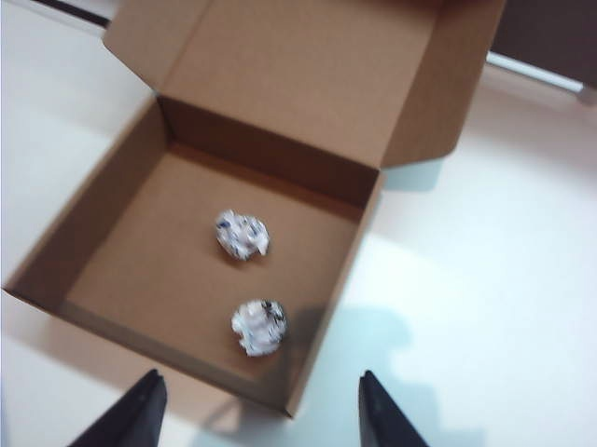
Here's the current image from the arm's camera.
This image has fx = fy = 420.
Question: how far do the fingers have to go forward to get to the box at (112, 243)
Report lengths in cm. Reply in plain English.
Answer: Looks like 22.7 cm.

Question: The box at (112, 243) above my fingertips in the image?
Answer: Yes.

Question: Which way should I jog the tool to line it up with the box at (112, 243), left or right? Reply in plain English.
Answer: left

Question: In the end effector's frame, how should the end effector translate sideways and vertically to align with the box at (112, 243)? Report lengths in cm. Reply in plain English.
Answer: It's 15.5 cm left and 11.8 cm down in the gripper's frame.

